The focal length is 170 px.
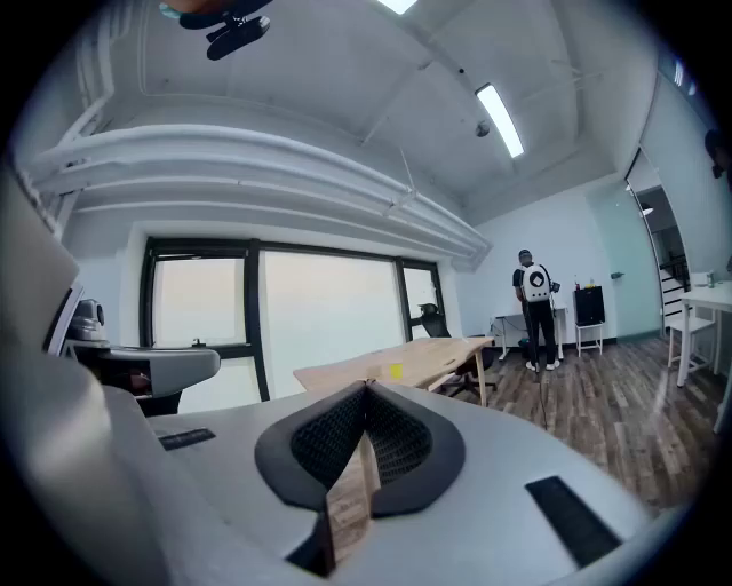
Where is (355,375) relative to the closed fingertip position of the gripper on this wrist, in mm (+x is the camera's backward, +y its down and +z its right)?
(-761, 397, -54)

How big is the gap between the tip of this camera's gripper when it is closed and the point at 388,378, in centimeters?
77.4

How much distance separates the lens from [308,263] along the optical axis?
5.086 ft

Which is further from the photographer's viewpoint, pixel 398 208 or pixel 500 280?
pixel 500 280

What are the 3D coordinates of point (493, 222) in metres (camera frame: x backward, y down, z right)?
(-2.628, -1.276, 2.334)

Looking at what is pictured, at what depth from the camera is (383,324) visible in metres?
1.944

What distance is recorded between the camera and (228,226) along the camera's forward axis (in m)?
0.951

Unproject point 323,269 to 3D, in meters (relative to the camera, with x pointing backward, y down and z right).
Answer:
(-1.631, -0.217, -0.420)

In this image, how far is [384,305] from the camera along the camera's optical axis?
6.601ft

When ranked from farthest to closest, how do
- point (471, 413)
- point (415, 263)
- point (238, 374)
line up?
point (415, 263) → point (238, 374) → point (471, 413)

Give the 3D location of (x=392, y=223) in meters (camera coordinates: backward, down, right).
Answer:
(-1.757, -0.728, 0.281)

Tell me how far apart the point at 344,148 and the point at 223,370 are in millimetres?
2298

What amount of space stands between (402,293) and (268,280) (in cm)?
148.3

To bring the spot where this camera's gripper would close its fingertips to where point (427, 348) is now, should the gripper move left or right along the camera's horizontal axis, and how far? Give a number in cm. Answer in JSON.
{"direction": "right", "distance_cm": 48.0}

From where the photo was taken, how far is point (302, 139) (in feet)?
4.061

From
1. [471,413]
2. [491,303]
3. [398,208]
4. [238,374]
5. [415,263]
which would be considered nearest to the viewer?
[471,413]

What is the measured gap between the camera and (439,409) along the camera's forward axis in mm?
70

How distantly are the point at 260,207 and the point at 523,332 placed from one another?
3588 millimetres

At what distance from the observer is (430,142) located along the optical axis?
1846 millimetres

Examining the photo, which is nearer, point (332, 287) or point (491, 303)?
point (332, 287)

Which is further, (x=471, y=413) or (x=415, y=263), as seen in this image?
(x=415, y=263)

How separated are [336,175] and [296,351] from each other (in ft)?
4.581

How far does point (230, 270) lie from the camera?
1.126 m

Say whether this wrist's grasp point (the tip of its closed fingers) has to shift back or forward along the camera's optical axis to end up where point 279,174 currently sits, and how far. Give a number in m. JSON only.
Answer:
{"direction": "forward", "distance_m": 0.773}

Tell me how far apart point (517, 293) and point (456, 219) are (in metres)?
1.197

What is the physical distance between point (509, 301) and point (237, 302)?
3.586m

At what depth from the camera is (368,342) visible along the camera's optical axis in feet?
5.848
